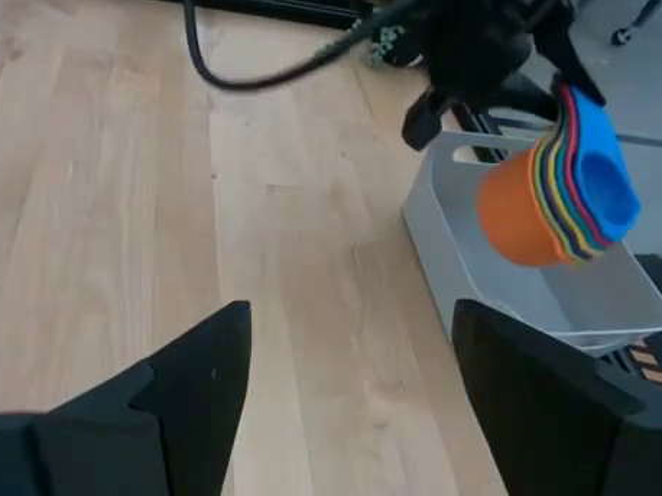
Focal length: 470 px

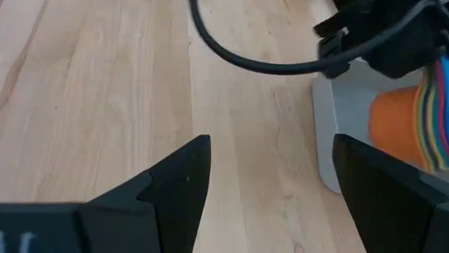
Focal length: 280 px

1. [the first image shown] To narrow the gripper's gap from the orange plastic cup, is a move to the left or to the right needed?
right
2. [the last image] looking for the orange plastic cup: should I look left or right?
right
